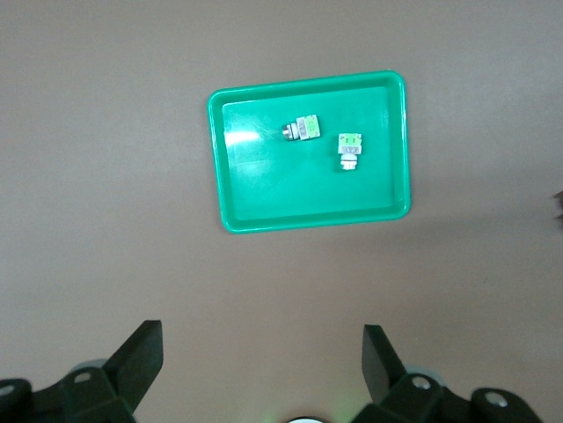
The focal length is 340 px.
Give me the range from the camera to the green tray near (265, 195).
a. 24.7 inches
b. 12.8 inches
=> a.
How far is point (32, 140) from me, looking through this camera?
a. 24.6 inches
b. 5.3 inches
c. 11.4 inches
d. 52.7 inches
=> a.
Point (32, 140) from the green tray near (265, 195), distance?
a. 26.5 inches
b. 11.4 inches
c. 40.5 inches
d. 17.4 inches
=> d.
Range to point (473, 335)?
a. 5.0 inches
b. 15.0 inches
c. 8.6 inches
d. 26.0 inches
=> d.
Work out how far point (38, 91) is from point (473, 335).
a. 16.9 inches
b. 36.8 inches
=> b.
What's the length of the vector from point (200, 169) to point (146, 53)?
a. 18.0 inches
b. 8.7 inches
=> b.
What's the z-distance of point (301, 293) from the camera?
a. 25.9 inches
b. 122.3 inches
c. 56.2 inches
d. 11.9 inches
=> a.
